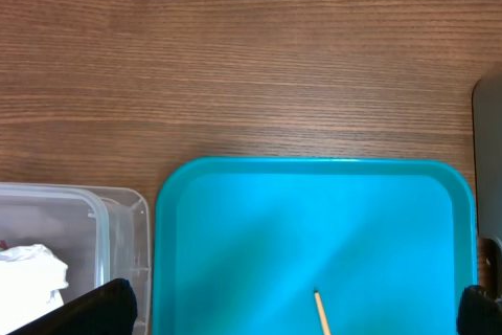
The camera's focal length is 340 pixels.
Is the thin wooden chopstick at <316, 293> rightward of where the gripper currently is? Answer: yep
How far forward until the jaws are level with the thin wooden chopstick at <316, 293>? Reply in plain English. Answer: Estimated 167 mm.
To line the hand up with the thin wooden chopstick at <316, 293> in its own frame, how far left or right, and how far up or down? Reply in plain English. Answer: Shift 18 mm right and 166 mm down.
